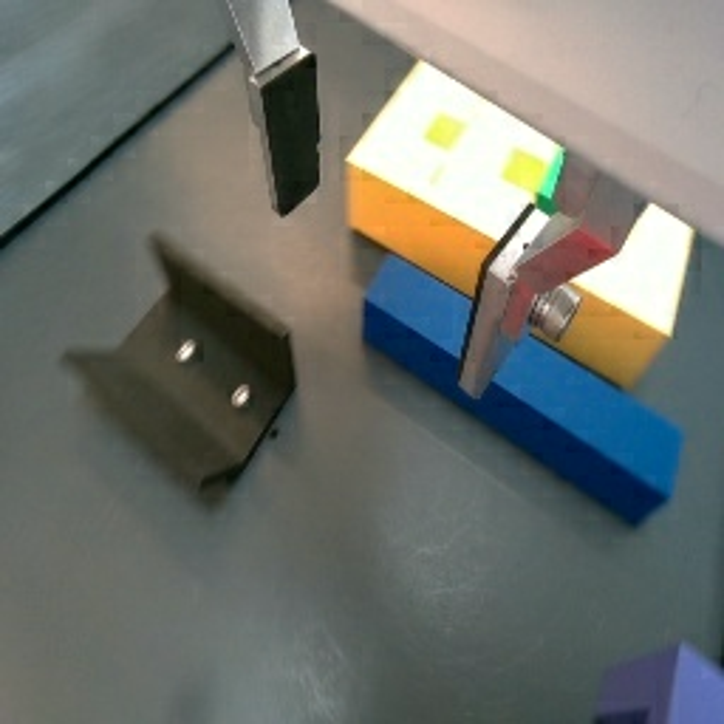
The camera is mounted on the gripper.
Query: Is the gap between the camera and the dark fixture @ (185, 369) smaller than 700 mm? Reply YES or NO.
Result: YES
Query: Tell me how far into the scene point (207, 468) sits, measured from the camera.
Result: Roughly 250 mm from the viewpoint.
Query: If you measured straight from the dark fixture @ (185, 369) to point (530, 518) with a ruler, what would you get?
Result: It's about 239 mm.
Query: I want to know how far point (680, 315) is from the camera.
Result: 338 mm, roughly.
Query: For my depth test, please say which of point (394, 227) and point (530, 518) is the farther object.
Result: Probably point (394, 227).
Query: Going by depth from the camera, is point (179, 371) the nearer one relative to point (176, 600)? Reply YES or NO.
Result: NO
